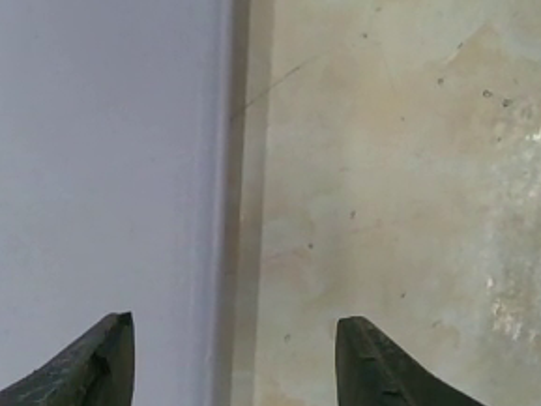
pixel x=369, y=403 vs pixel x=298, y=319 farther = Pixel x=298, y=319
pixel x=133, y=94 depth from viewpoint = 0.207 m
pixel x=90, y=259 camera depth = 0.212 m
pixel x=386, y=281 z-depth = 0.205 m
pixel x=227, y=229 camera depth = 0.208 m
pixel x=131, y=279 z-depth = 0.211 m
